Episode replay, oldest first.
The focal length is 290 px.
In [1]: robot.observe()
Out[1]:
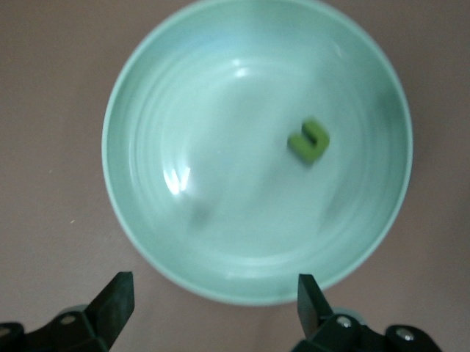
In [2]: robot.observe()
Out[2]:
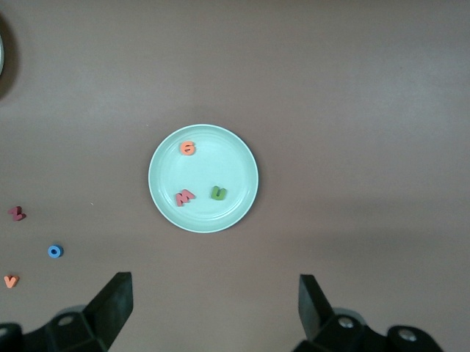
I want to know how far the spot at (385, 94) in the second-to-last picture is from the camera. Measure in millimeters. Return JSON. {"value_mm": 183}
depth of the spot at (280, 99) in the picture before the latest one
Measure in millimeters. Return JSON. {"value_mm": 196}
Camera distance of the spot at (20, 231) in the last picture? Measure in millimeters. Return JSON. {"value_mm": 560}
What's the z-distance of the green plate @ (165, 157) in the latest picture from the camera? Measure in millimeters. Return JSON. {"value_mm": 518}
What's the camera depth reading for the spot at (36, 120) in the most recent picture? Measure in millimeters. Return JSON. {"value_mm": 530}
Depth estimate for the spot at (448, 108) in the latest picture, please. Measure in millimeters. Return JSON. {"value_mm": 510}
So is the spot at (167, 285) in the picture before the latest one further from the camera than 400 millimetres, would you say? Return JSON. {"value": false}
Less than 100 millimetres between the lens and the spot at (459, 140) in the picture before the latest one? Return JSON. {"value": false}
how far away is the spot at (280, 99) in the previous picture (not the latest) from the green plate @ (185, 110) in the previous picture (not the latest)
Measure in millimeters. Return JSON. {"value_mm": 66}
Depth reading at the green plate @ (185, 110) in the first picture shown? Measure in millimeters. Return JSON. {"value_mm": 194}
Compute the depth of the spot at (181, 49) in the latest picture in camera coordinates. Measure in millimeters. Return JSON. {"value_mm": 507}
